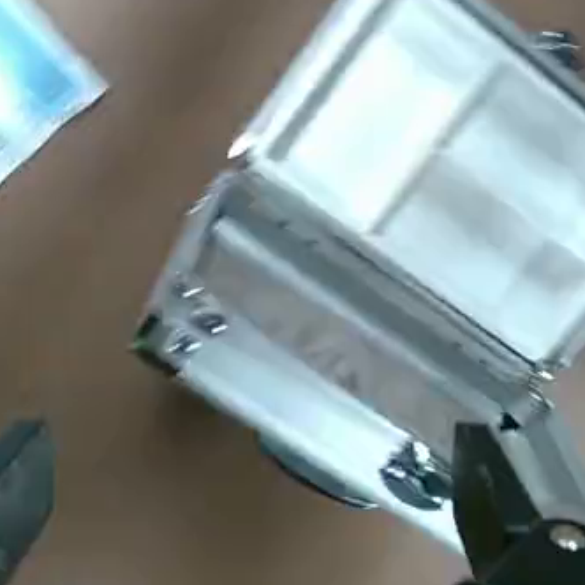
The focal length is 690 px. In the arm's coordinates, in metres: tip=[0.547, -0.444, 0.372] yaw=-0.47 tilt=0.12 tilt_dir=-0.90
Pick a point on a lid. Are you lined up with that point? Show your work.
Lid: at (459, 155)
Going straight down, the gripper lands at: (240, 224)
Gap right in the picture ≈ 0.142 m
Gap up in the picture ≈ 0.034 m
Picture right, in the arm's axes = (cos(yaw), sin(yaw)) = (cos(-0.47), sin(-0.47)) = (0.892, -0.453)
Picture up, in the arm's axes = (-sin(yaw), cos(yaw)) = (0.453, 0.892)
Move = gap right * picture right + gap up * picture up = 0.142 * (0.892, -0.453) + 0.034 * (0.453, 0.892) = (0.142, -0.034) m
New position = tip + move = (0.547, -0.444) + (0.142, -0.034) = (0.689, -0.478) m
Length of the move = sqrt(0.142^2 + (-0.034)^2) = 0.146 m
Lined up (within 0.02 m)? 0.146 >= 0.02, so no
